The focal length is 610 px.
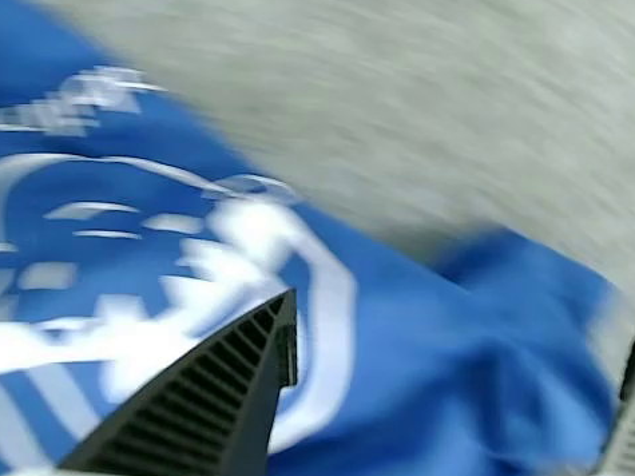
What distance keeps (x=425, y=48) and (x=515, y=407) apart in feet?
0.417

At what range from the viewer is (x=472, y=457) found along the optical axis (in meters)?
0.202

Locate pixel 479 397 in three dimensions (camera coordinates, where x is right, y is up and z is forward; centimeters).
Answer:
(5.3, -5.2, 20.2)

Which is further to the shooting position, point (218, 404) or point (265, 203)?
point (265, 203)

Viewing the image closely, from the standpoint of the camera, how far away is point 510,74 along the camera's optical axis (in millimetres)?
223

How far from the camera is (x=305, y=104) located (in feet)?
0.694

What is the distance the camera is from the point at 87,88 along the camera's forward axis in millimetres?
198

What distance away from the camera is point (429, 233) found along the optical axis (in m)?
0.220

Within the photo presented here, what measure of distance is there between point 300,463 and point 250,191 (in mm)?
90

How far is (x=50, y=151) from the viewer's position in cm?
19.7

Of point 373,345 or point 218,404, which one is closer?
point 218,404

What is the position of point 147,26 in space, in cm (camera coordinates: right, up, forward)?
(-5.7, 7.1, 20.3)

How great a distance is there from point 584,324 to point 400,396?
67 millimetres

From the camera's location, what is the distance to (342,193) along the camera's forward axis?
0.705 feet

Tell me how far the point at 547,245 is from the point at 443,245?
4.1cm

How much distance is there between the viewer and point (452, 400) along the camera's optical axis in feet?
0.663

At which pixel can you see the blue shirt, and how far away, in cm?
[436,377], 20.2 cm
